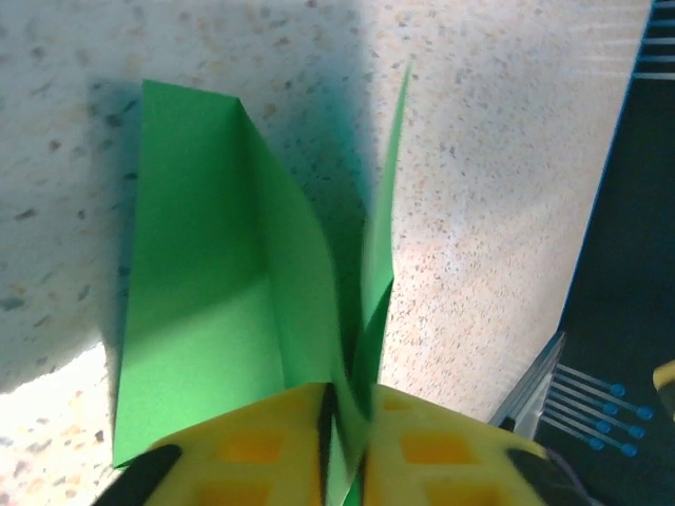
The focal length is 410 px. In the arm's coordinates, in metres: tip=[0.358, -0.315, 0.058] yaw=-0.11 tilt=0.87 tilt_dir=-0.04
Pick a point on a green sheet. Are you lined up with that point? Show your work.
Green sheet: at (233, 318)
Where the gripper would land if it went straight down: (231, 332)
Error right in the picture ≈ 0.001 m
Error up in the picture ≈ 0.004 m
Picture right, in the arm's axes = (cos(yaw), sin(yaw)) = (cos(-0.11), sin(-0.11)) = (0.994, -0.110)
Picture up, in the arm's axes = (-sin(yaw), cos(yaw)) = (0.110, 0.994)
Move = error right · picture right + error up · picture up = 0.001 · (0.994, -0.110) + 0.004 · (0.110, 0.994) = (0.001, 0.004) m
Goal = tip + move = (0.358, -0.315) + (0.001, 0.004) = (0.359, -0.311) m
Distance to move = √(0.001² + 0.004²) = 0.004 m
Lined up (within 0.02 m)? 0.004 < 0.02, so yes
